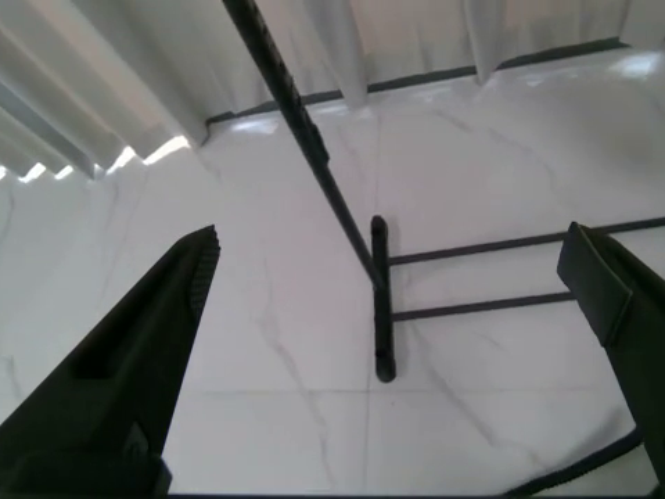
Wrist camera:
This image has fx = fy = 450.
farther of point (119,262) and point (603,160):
point (119,262)
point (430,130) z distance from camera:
1.25 metres
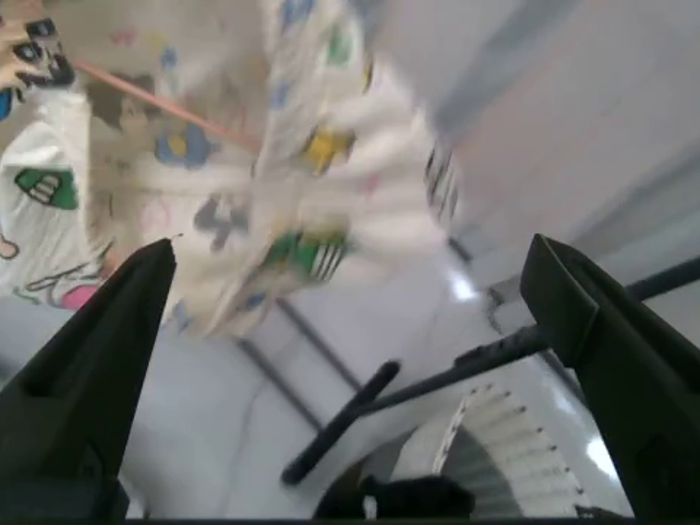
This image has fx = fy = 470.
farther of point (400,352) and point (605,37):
point (400,352)
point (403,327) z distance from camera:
1.30 metres
